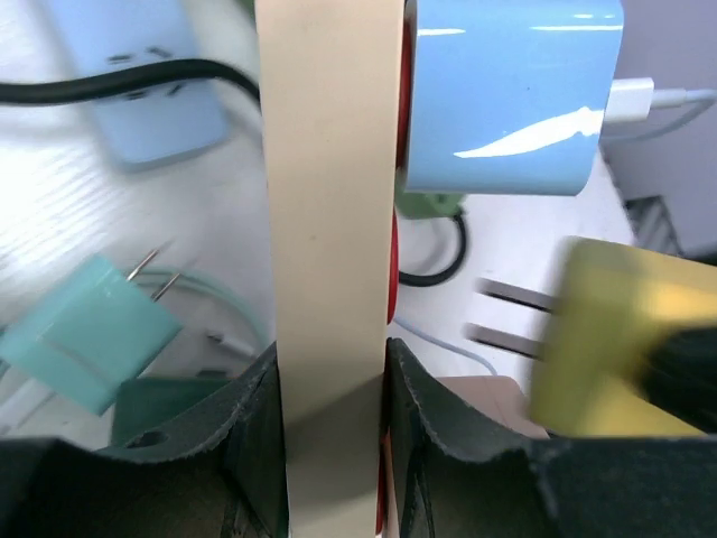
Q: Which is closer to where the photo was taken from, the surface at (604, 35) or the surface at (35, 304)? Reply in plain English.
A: The surface at (604, 35) and the surface at (35, 304) differ in depth, and the closer of them is the surface at (604, 35).
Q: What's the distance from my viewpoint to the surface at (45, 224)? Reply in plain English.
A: The camera is separated from the surface at (45, 224) by 16.3cm.
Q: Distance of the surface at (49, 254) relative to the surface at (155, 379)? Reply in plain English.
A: The actual distance between the surface at (155, 379) and the surface at (49, 254) is close to 6.4cm.
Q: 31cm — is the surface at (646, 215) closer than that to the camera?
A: no
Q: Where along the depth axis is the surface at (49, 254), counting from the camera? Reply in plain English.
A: The surface at (49, 254) appears at a camera distance of 16.4cm.
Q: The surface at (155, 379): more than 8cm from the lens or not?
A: yes
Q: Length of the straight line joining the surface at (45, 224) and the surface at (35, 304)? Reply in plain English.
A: Measured in 3D, the distance from the surface at (45, 224) to the surface at (35, 304) is 3.0cm.
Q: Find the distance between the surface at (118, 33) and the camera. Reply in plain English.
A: Looking through the camera, the surface at (118, 33) is about 15.3cm away.
